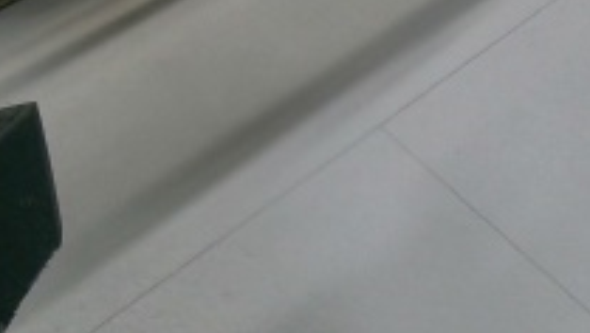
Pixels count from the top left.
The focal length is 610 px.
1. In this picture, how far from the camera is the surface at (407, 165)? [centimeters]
17.1 centimeters
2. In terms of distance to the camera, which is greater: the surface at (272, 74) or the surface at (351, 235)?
the surface at (272, 74)
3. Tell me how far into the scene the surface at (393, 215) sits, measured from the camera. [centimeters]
16.3 centimeters
